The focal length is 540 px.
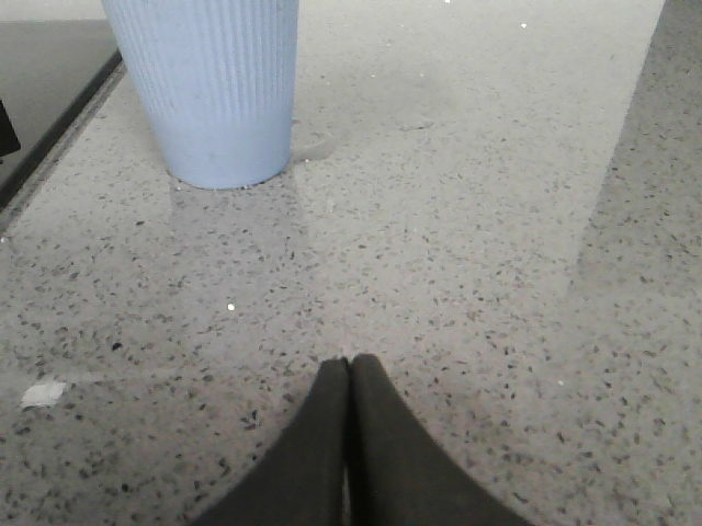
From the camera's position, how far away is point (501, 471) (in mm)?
132

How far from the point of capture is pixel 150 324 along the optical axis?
0.557ft

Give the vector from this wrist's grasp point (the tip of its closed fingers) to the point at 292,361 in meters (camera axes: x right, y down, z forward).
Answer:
(-0.019, 0.001, 0.042)

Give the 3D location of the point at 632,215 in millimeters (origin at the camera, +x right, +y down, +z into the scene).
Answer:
(114, -15, 222)

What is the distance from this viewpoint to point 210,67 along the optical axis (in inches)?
7.69

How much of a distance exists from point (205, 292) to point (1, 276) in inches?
2.83

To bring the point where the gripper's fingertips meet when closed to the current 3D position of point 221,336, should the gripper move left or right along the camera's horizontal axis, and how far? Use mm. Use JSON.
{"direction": "left", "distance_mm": 42}

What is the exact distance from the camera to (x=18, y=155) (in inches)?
9.77

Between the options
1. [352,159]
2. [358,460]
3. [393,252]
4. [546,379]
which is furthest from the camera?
[352,159]

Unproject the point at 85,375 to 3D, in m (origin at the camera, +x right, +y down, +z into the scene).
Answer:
(-0.077, 0.035, 0.154)

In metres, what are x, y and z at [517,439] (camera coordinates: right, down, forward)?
(0.042, 0.048, 0.139)

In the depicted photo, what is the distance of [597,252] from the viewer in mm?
202

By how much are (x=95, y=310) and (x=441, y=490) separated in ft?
0.47

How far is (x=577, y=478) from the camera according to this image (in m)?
0.13

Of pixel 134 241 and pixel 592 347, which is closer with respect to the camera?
pixel 592 347

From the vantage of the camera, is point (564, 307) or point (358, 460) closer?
point (358, 460)

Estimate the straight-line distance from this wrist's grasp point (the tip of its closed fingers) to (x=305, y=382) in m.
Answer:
0.04

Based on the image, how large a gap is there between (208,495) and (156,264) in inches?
3.63

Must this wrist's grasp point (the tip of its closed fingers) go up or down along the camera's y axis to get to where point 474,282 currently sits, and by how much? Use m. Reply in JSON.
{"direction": "up", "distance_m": 0.021}

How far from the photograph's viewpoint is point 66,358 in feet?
0.52

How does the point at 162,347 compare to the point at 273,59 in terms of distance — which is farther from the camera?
the point at 273,59

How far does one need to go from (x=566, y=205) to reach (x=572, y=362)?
8.9 cm

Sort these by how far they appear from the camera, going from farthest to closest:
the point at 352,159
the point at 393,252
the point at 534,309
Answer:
1. the point at 352,159
2. the point at 393,252
3. the point at 534,309

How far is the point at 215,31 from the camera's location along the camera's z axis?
0.19 m

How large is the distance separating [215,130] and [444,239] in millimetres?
100

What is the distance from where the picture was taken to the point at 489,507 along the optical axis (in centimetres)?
6.4

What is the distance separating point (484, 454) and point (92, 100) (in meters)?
0.28
